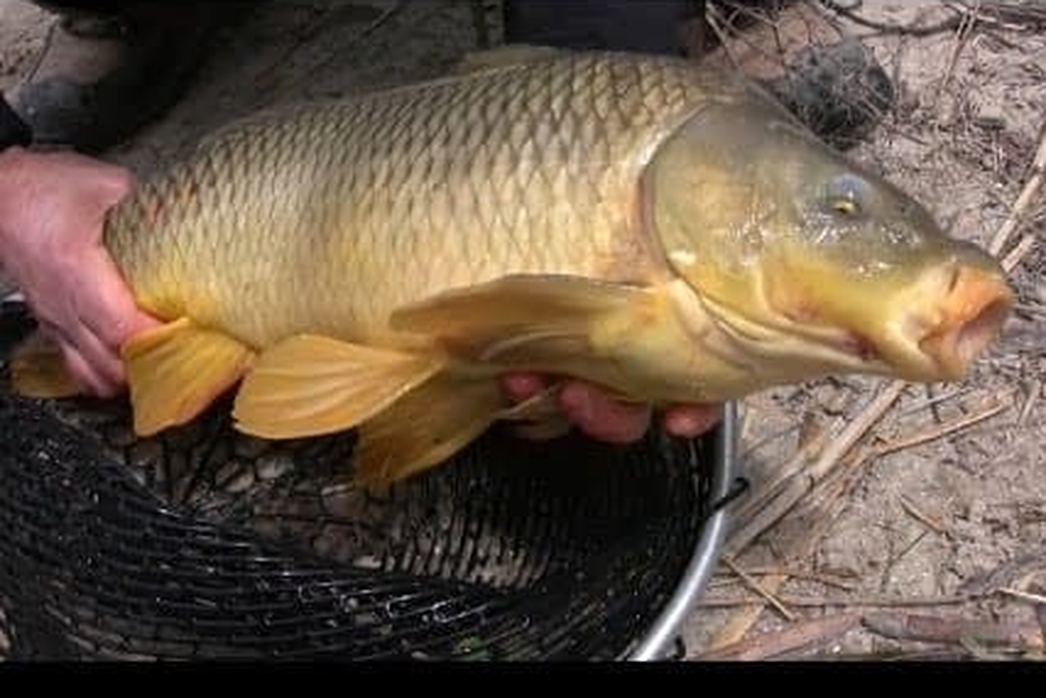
Let me check the distance from the point at [790, 569] to the common carp at pixel [523, 260]. I need it in millimetres. Digits only. 332
The point at [939, 155] is how far from the point at [1005, 566] in millimetres? Digits only. 365
How far does the common carp at pixel [523, 260] lie from the point of view of this shot in millimetres? Digits only. 968
depth from camera for the point at [1005, 566]
I need it in millimetres. Digits only. 1196
